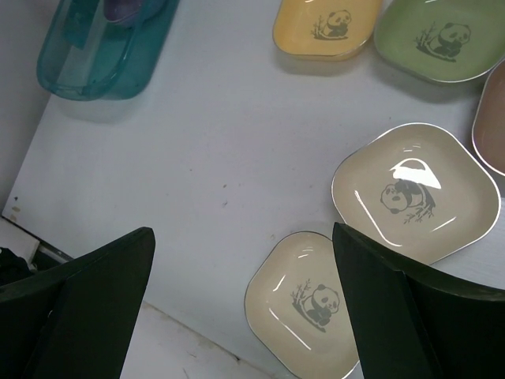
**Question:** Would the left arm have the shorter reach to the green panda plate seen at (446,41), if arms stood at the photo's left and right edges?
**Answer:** No.

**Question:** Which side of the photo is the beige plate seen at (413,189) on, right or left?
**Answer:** Right.

